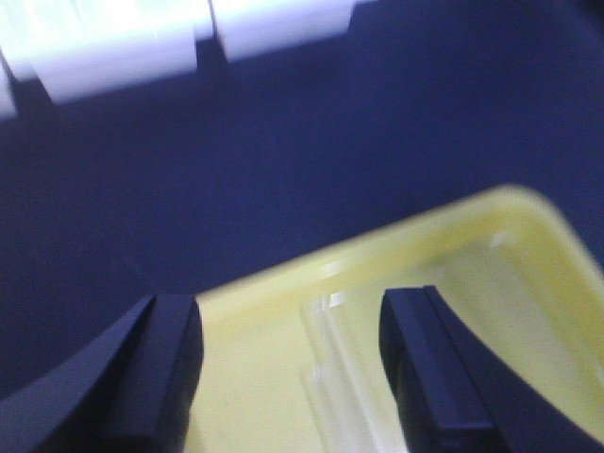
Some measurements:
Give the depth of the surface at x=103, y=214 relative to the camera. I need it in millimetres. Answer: The camera is 366 mm from the surface at x=103, y=214.
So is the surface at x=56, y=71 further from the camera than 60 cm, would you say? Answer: no
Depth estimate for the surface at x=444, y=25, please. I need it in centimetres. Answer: The surface at x=444, y=25 sits about 50.8 cm away.
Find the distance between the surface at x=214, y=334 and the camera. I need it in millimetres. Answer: About 319 mm.
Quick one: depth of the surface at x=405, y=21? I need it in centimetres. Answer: 50.7 cm, roughly.
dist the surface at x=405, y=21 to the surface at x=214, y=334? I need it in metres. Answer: That's roughly 0.387 m.
